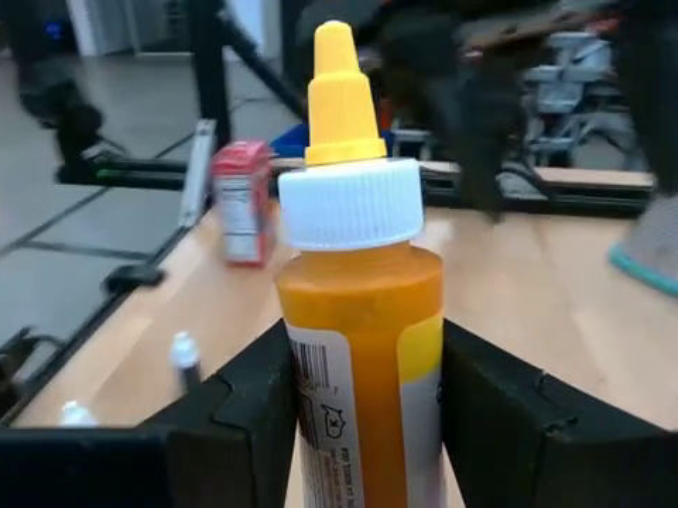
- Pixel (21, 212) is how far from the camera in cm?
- Somewhere near 250.8 centimeters.
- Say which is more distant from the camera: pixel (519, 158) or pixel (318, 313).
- I'd go with pixel (519, 158).
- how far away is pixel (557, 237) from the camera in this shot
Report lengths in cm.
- It's about 55.8 centimeters away.
